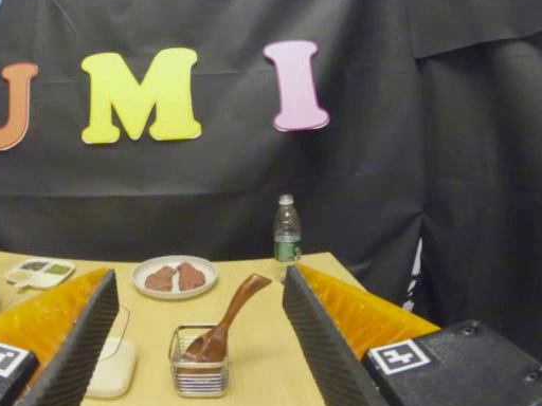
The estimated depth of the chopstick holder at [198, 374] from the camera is 36.0 centimetres.
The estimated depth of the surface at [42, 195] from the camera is 82.1 centimetres.
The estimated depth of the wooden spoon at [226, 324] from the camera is 40.7 centimetres.
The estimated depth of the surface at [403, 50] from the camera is 91.7 centimetres.
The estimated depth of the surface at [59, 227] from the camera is 85.7 centimetres.
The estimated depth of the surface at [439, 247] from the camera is 99.6 centimetres.
